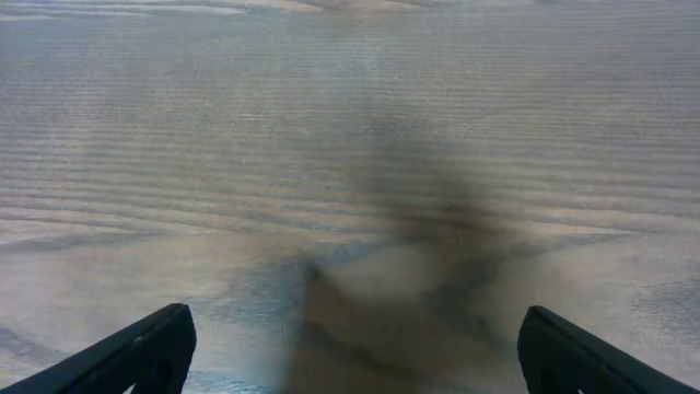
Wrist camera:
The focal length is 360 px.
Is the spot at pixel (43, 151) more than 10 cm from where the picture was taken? yes
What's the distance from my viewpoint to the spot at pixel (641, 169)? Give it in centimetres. 19.9 cm
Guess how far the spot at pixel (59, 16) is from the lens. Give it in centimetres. 27.9 cm
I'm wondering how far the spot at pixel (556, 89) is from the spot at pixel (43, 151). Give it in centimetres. 32.9 cm
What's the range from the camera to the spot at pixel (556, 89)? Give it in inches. 8.9 in
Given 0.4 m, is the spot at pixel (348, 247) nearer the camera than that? yes
